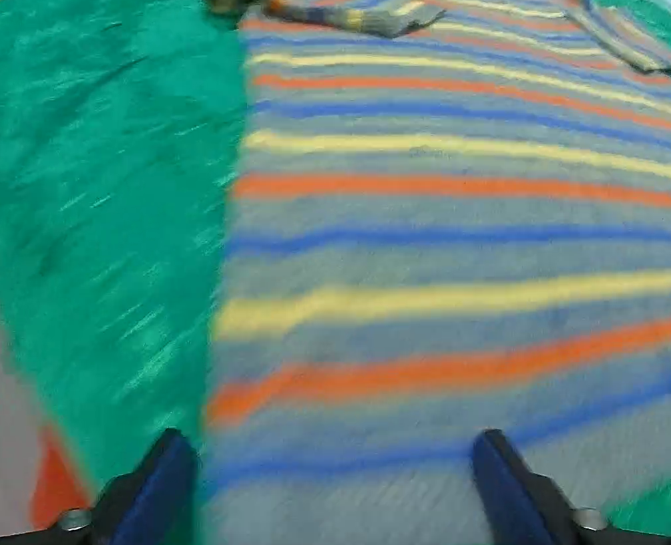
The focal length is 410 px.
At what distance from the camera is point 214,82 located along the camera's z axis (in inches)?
7.87

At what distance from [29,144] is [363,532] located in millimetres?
249

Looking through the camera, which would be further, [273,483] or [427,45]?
[427,45]

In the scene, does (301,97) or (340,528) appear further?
(301,97)

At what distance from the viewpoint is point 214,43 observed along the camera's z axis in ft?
0.749

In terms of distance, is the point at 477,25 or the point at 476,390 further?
the point at 477,25

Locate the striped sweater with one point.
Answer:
(468,229)

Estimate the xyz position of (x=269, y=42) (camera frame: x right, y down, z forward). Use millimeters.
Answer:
(-38, -139, 219)

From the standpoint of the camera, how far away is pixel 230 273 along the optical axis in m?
0.135

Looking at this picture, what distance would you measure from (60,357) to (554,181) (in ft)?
0.715

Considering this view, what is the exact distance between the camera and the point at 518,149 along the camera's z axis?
17.9 centimetres

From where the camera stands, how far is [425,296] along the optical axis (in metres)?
0.133

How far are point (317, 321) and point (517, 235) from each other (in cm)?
8.5

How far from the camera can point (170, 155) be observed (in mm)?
167

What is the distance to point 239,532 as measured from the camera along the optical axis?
93 mm

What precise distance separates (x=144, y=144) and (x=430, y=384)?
0.160m

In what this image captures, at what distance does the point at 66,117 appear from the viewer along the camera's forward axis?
190 millimetres

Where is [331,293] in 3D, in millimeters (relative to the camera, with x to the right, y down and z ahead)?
(-1, 7, 132)
